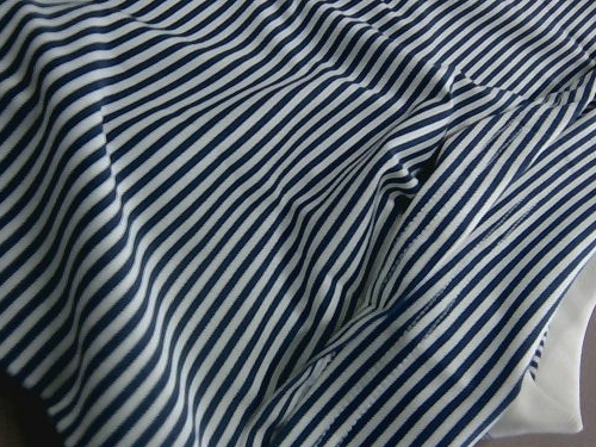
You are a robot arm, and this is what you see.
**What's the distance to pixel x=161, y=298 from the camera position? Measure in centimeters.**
About 19.0 cm.

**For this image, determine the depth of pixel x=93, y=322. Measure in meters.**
About 0.168 m.

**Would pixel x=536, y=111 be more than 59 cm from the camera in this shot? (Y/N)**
N.

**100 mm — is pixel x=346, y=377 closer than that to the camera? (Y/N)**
N.

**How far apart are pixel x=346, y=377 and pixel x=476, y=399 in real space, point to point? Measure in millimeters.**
About 50 mm.

